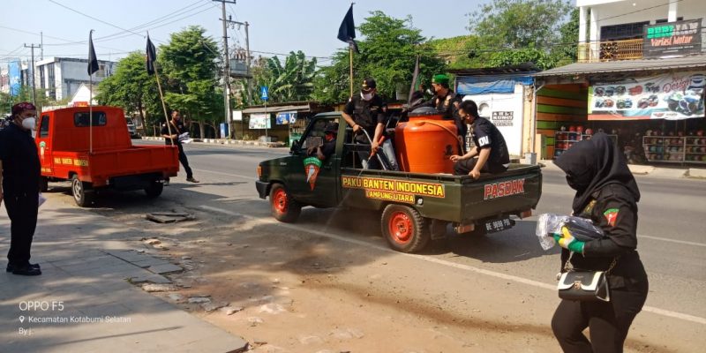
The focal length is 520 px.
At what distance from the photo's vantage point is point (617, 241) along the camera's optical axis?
2576 mm

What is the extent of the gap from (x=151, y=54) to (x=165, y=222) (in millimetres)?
7173

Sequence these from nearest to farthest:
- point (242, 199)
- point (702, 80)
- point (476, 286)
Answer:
point (476, 286) → point (242, 199) → point (702, 80)

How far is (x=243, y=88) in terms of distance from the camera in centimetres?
4197

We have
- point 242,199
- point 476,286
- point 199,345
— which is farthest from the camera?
point 242,199

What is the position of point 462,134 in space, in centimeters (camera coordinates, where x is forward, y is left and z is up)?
(707, -149, 57)

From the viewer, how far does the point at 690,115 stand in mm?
17641

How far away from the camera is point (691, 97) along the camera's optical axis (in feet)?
57.5

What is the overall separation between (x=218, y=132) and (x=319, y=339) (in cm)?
4157

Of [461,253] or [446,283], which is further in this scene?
[461,253]

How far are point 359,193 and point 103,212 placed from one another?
5.35 m

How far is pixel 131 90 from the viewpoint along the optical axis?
4612cm

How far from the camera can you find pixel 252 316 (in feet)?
14.7

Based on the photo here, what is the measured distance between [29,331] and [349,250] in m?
3.71

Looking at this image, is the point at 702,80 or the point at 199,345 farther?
the point at 702,80

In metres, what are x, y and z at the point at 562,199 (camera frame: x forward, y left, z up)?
(10.48, -4.20, -0.45)

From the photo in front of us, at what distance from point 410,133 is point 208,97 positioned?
121 ft

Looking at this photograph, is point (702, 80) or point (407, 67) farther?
point (407, 67)

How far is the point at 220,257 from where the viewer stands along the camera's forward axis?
6.52m

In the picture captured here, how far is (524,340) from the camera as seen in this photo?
4.02m

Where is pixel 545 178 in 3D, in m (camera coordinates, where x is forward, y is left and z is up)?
(14.59, -5.38, -0.06)

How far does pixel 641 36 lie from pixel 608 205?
92.1 ft

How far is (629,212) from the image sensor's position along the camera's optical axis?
2613 millimetres
